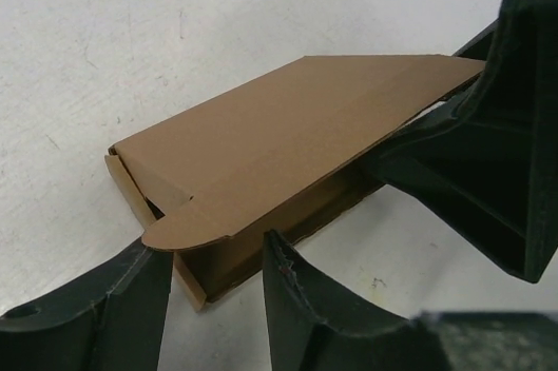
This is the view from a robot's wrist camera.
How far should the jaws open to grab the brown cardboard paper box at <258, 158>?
89 mm

